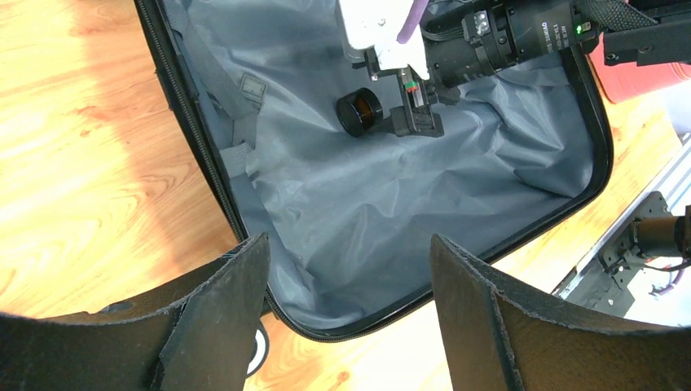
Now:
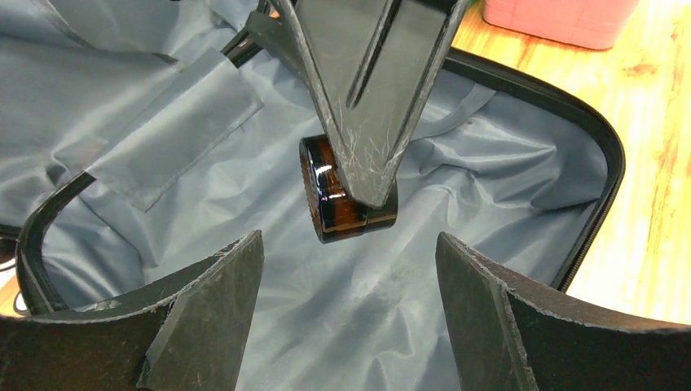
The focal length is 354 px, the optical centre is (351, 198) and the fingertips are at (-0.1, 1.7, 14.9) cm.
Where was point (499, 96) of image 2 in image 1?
[567, 89]
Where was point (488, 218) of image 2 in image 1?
[485, 161]
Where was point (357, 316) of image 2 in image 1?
[371, 168]
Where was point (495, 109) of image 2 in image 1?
[555, 95]
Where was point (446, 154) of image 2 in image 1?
[498, 98]
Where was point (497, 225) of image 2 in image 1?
[486, 169]
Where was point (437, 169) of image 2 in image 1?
[481, 103]
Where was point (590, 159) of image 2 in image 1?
[581, 171]
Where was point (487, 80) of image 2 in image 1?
[573, 75]
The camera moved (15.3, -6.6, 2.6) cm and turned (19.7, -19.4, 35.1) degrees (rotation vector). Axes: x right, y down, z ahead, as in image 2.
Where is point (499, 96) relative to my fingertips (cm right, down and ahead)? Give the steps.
Match in image 1: (567, 89)
Lens distortion: small
Corrected for the turn = (567, 89) rotated by (-19.7, 19.4, -35.1) degrees = (638, 41)
Shift in x = 638 - 499 = 139 px
Pixels from centre = 638 - 351 = 287 px
Depth = (focal length · move right - pixels from centre · move ahead) / shift = (354 · 15.3 - 287 · 2.6) / 139 = (5416.2 - 746.2) / 139 = 4670 / 139 = 33.6 cm
Right of the camera ≈ 14.2 cm
Down from the camera ≈ -9.8 cm
Offset = (right, down, depth) - fingertips = (14.2, -9.8, 33.6) - (-0.1, 1.7, 14.9) = (14.3, -11.5, 18.7) cm
Between the fingers? no
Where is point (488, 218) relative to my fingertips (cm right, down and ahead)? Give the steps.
Match in image 1: (485, 161)
Lens distortion: small
Corrected for the turn = (485, 161) rotated by (-19.7, 19.4, -35.1) degrees = (618, 157)
Shift in x = 618 - 488 = 130 px
Pixels from centre = 618 - 351 = 267 px
Depth = (focal length · move right - pixels from centre · move ahead) / shift = (354 · 15.3 - 267 · 2.6) / 130 = (5416.2 - 694.2) / 130 = 4722 / 130 = 36.3 cm
Right of the camera = (x - centre x) · depth / focal length = (488 - 351) · 36.3 / 354 = 14.0 cm
Down from the camera = (y - centre y) · depth / focal length = (218 - 198) · 36.3 / 354 = 2.1 cm
Offset = (right, down, depth) - fingertips = (14.0, 2.1, 36.3) - (-0.1, 1.7, 14.9) = (14.1, 0.4, 21.4) cm
Between the fingers? no
